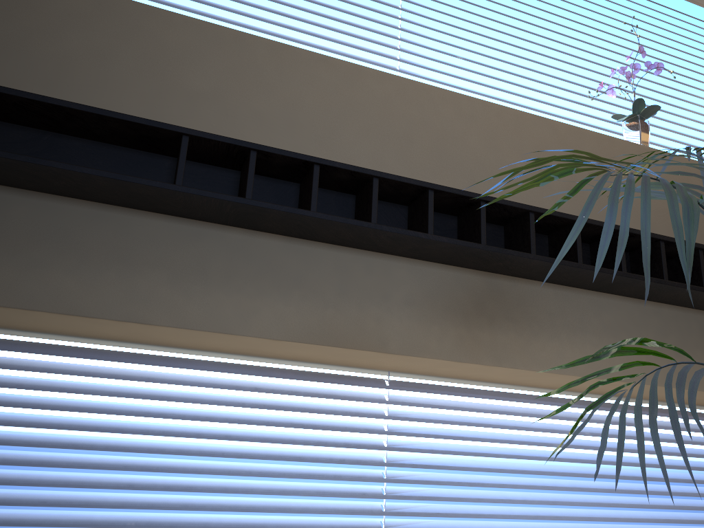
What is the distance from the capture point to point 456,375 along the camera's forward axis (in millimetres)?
2520

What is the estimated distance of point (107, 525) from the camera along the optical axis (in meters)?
2.00

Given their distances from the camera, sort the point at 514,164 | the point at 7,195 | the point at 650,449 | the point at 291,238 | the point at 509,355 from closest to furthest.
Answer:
the point at 7,195 → the point at 291,238 → the point at 509,355 → the point at 514,164 → the point at 650,449

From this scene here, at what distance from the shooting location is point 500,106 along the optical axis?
263 cm

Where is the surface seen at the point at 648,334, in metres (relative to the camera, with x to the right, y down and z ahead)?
(1.26, 0.23, 2.59)

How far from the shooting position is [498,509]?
2532mm

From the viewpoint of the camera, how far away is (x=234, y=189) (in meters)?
2.06

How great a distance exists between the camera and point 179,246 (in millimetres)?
1973

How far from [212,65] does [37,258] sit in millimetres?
906

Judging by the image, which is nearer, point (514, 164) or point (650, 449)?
point (514, 164)

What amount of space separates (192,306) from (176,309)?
5 cm

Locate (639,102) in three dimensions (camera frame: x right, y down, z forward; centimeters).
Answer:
(139, -86, 295)

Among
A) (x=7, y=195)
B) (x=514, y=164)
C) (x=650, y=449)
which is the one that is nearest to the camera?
(x=7, y=195)

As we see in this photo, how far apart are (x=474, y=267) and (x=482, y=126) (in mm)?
644

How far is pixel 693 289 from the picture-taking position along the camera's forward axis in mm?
2460

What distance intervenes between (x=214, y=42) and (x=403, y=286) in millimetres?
1122

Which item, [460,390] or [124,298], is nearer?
[124,298]

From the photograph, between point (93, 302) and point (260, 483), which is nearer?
point (93, 302)

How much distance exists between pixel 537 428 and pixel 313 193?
1.50 metres

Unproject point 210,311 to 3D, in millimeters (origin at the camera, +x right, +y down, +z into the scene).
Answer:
(-453, 102, 1954)

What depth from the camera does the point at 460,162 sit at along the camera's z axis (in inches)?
97.2

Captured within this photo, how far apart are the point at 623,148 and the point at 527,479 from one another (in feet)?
5.15

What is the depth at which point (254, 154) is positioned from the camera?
193 centimetres
